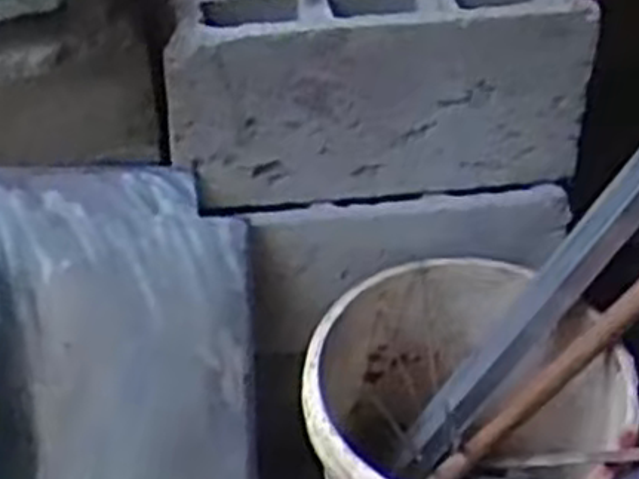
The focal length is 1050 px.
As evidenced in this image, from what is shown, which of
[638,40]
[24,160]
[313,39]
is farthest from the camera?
[638,40]

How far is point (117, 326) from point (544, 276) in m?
0.430

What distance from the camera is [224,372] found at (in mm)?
1088

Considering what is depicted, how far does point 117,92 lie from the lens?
3.188 feet

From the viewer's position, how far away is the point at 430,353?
1196mm

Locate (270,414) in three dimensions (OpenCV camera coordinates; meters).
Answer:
(-0.056, 0.200, 1.201)

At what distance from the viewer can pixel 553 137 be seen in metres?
1.067

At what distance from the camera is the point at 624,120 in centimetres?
143.4

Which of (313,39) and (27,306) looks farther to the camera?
(27,306)

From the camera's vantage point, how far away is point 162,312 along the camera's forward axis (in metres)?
1.051

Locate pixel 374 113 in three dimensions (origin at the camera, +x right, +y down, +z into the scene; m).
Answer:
(0.053, -0.122, 1.010)

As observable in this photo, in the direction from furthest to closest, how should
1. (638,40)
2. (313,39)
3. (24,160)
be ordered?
(638,40)
(24,160)
(313,39)

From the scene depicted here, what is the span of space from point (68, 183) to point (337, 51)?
0.289m

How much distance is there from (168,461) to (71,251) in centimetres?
26.4

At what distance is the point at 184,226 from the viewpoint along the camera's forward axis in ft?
3.376

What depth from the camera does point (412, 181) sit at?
1.069 meters

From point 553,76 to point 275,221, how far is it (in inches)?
12.22

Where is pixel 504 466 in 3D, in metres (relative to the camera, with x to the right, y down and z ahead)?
(0.195, 0.238, 1.113)

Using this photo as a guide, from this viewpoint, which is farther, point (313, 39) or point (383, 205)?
point (383, 205)

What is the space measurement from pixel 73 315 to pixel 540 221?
1.621 ft

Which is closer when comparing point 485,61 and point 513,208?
point 485,61

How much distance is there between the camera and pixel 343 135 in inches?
40.13

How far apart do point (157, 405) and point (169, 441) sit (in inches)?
1.81
